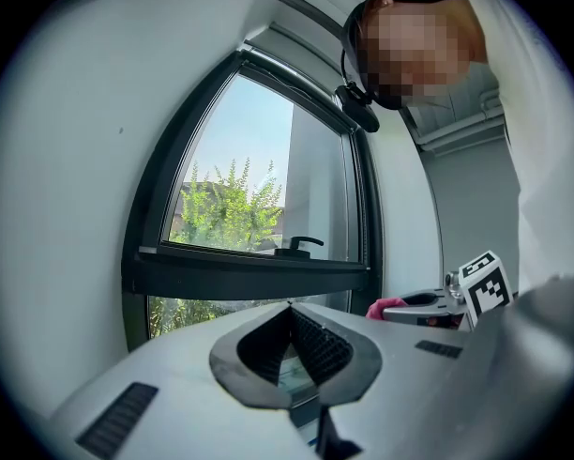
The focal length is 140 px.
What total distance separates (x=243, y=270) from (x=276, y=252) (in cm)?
11.5

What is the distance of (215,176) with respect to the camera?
1.171 feet

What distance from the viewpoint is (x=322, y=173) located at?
0.645 m

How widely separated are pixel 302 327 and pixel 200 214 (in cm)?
35.1

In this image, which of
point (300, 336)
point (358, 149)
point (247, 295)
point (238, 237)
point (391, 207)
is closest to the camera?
point (300, 336)

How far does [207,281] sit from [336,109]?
2.914ft

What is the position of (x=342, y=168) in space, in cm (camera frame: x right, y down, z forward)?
(31.4, -34.8, 73.4)

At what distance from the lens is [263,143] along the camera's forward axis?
1.524ft

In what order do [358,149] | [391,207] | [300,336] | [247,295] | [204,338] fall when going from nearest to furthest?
[204,338] → [300,336] → [247,295] → [391,207] → [358,149]

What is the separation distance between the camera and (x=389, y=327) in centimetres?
5.8

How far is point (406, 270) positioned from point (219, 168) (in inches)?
29.00

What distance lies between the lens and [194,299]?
0.219m

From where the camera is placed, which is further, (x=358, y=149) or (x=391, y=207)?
(x=358, y=149)

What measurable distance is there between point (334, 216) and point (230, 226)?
48.1 cm

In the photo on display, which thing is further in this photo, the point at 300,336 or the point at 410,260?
the point at 410,260

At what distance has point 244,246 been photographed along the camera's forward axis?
1.283ft

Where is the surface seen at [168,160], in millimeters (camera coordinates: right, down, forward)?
(-228, -136, 209)

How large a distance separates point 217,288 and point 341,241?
57.2 centimetres

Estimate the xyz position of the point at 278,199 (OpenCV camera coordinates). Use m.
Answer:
(-0.032, -0.108, 0.494)

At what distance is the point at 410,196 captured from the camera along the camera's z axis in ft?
1.514

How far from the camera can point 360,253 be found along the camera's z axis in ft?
1.812

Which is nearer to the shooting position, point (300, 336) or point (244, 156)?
point (300, 336)

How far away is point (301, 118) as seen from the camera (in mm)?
610
